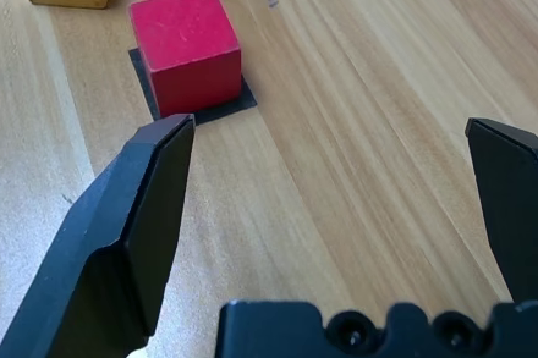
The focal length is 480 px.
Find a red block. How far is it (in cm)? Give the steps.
Location: (190, 48)
Endpoints: (145, 63), (235, 36)
Apparent size = √((235 − 145)² + (63 − 36)²) = 94 px
Actual size ≈ 4.0 cm
Depth = focal length × actual size / apparent size = 480 × 4.0 / 94 = 20.4 cm
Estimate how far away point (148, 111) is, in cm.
23.2
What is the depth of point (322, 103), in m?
0.244
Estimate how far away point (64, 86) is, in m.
0.234
